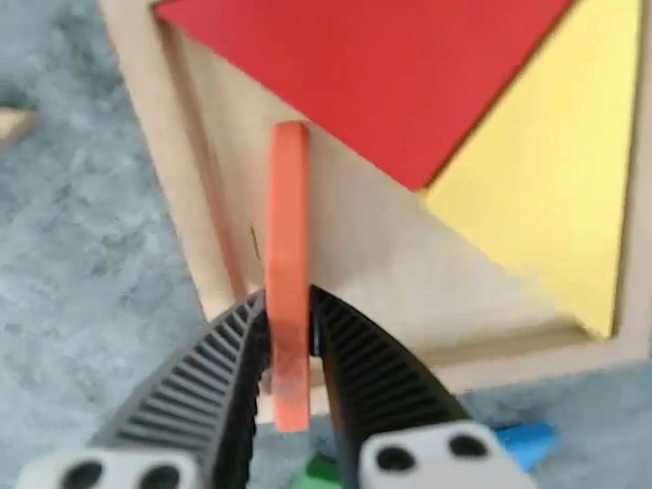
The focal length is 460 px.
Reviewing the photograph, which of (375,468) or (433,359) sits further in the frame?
(433,359)

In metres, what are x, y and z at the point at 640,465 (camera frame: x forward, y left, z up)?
(0.162, -0.112, -0.078)

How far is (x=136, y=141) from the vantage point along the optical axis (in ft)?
0.38

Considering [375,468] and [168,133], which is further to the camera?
[168,133]

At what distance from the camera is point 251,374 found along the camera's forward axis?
3.82 inches

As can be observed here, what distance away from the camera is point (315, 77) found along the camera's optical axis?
0.334 ft

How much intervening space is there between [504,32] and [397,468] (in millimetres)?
89

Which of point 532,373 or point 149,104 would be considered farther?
point 532,373

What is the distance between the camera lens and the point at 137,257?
12.8 cm

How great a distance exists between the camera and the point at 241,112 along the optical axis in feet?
0.37

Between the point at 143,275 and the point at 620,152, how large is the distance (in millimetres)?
128

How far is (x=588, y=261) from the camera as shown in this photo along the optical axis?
122 millimetres

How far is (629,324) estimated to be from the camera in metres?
0.13

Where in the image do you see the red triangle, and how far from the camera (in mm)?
[387, 71], 102 mm

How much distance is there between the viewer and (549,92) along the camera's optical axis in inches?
4.14

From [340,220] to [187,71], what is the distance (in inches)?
2.04

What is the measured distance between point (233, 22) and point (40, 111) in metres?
0.06

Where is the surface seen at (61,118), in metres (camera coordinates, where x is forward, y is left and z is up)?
(0.114, 0.065, 0.031)
